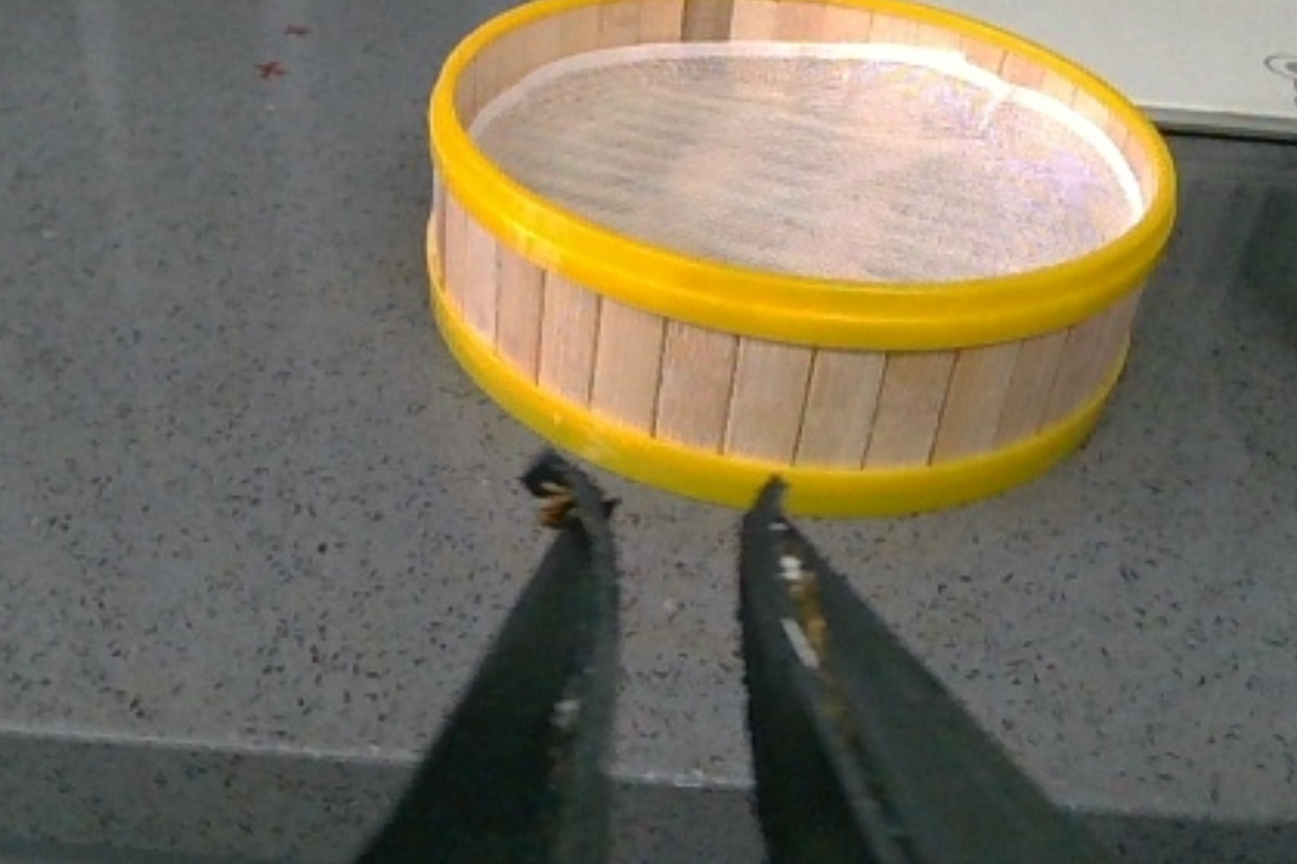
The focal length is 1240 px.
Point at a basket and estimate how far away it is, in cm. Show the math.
Position in the image: (698, 373)
Opposite edges: (434, 204), (1141, 289)
Size in pixels = sqrt((1141 - 434)^2 + (289 - 204)^2) = 712 px
True size ≈ 18.6 cm
Distance from the camera = focal length * true size / size in pixels = 1240 * 18.6 / 712 = 32.4 cm
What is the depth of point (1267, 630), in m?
0.288
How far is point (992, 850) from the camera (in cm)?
6.4
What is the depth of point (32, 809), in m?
0.263
